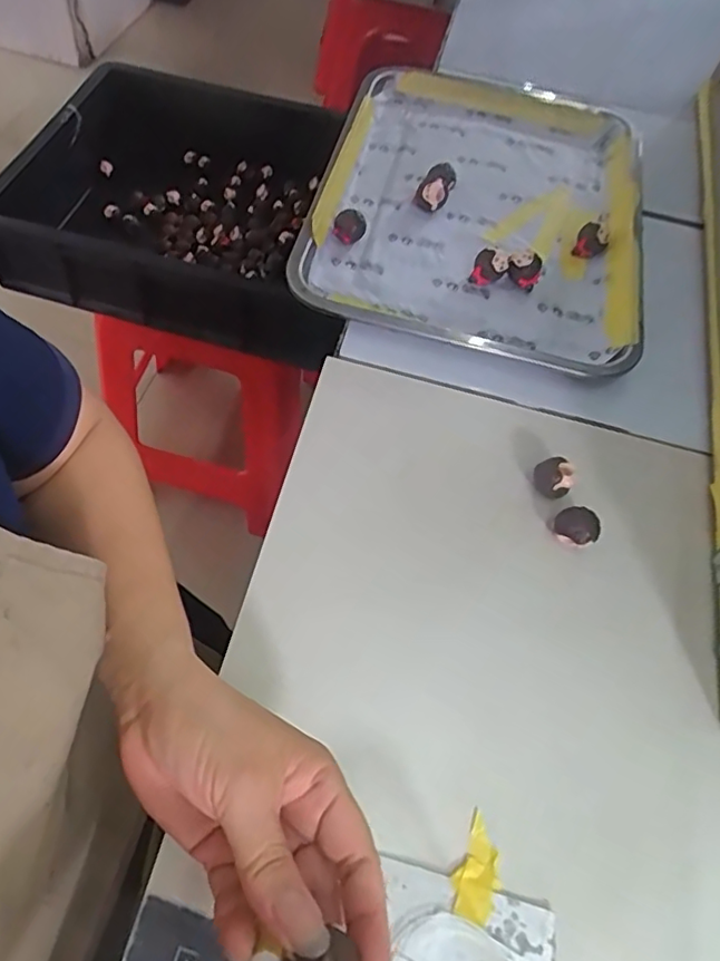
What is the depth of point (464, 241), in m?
0.533
